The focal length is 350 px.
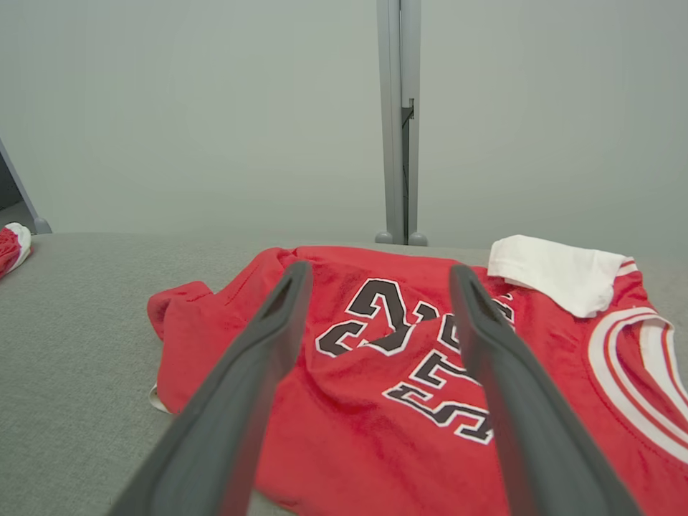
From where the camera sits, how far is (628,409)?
0.189 metres

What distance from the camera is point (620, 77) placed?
0.470 m

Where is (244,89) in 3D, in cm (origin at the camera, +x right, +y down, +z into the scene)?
(-18.3, -31.4, 66.8)

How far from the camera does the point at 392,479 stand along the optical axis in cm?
17.6

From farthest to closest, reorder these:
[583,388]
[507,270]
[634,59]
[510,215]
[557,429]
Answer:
[510,215], [634,59], [507,270], [583,388], [557,429]

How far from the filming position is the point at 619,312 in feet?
0.832

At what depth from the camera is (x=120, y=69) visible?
726 millimetres

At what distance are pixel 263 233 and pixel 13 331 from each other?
0.508 metres

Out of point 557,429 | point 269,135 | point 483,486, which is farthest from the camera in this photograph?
point 269,135

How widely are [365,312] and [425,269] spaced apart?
0.087 m

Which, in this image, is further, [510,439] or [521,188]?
[521,188]

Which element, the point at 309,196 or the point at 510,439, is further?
the point at 309,196

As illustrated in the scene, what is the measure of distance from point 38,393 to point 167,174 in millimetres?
646

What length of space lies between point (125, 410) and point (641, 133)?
2.380 feet

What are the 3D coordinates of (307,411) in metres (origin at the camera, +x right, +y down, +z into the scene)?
(-0.021, 0.089, 0.207)

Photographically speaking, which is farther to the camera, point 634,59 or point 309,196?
point 309,196

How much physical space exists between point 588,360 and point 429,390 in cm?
11.5

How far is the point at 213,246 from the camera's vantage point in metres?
0.472

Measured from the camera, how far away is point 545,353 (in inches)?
8.81

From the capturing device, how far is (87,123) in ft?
2.673

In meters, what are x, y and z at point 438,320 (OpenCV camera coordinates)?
(0.067, 0.044, 0.243)

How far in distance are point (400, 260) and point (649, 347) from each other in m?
0.216

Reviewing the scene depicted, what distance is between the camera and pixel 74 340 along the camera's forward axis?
1.020 feet
